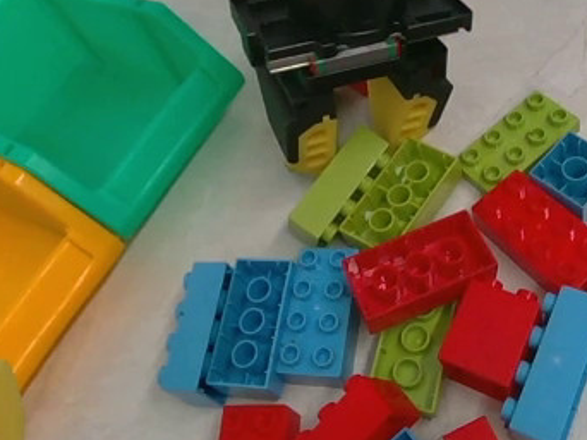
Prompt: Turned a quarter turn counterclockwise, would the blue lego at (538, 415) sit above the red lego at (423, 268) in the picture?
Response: Yes

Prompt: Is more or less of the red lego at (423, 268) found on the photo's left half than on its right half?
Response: Less

